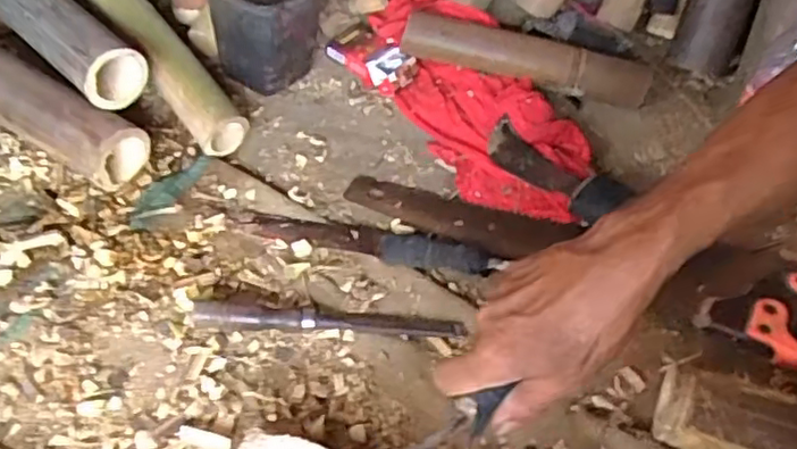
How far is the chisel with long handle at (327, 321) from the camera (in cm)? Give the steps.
Opposite edges: (190, 314), (465, 326)
True size ~ 24.9 cm
Size in pixels = sqrt((465 - 190)**2 + (326 - 314)**2) = 275 px
Focal length ~ 730 px
Distance = focal length * true size / size in pixels = 730 * 24.9 / 275 = 66.1 cm
